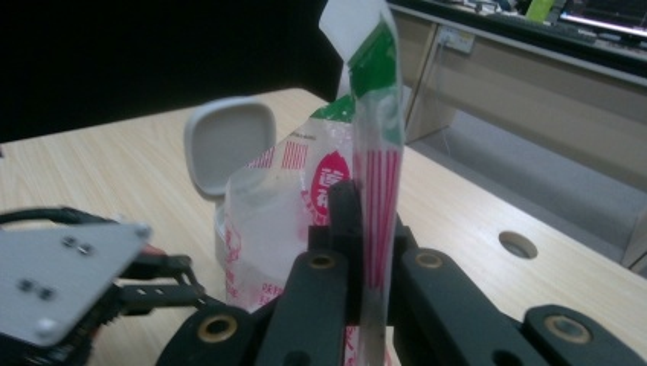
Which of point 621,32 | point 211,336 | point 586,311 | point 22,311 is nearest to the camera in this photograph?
point 211,336

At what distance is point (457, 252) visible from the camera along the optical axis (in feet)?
1.343

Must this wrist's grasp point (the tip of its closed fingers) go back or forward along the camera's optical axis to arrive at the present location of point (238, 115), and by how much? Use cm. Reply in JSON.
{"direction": "forward", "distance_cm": 13.5}

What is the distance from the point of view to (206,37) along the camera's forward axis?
94.4cm

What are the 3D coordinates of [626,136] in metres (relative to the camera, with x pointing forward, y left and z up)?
(1.268, -1.167, 0.180)

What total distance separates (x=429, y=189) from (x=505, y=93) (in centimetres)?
129.4

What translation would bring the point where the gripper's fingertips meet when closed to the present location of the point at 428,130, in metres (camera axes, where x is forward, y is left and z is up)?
(1.977, -0.652, 0.339)

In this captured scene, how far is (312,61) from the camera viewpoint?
134.5 centimetres

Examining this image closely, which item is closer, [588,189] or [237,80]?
[237,80]

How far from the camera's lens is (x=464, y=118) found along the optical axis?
2.452m

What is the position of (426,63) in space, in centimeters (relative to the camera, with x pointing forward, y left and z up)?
(170.4, -53.2, 61.8)

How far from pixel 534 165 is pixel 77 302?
7.776 feet

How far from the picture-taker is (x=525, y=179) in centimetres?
189.1

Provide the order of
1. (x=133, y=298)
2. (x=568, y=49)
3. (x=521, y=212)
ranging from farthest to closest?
(x=568, y=49) → (x=521, y=212) → (x=133, y=298)

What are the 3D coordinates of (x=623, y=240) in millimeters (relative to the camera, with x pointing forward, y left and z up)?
(1565, -1426, -272)

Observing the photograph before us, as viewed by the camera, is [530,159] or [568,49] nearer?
[568,49]

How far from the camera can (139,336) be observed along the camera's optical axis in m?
0.273

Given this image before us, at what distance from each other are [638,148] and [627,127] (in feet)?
0.295

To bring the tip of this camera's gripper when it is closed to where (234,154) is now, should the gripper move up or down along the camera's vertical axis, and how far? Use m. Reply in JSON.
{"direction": "up", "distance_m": 0.029}

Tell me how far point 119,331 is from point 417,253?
0.971 ft

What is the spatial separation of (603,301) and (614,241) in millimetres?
1577

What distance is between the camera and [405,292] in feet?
0.223

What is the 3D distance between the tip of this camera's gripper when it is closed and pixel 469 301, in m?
0.058

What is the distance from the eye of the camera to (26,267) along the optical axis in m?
0.134

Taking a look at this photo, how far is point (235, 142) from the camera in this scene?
0.851ft

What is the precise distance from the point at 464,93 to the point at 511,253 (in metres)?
1.429
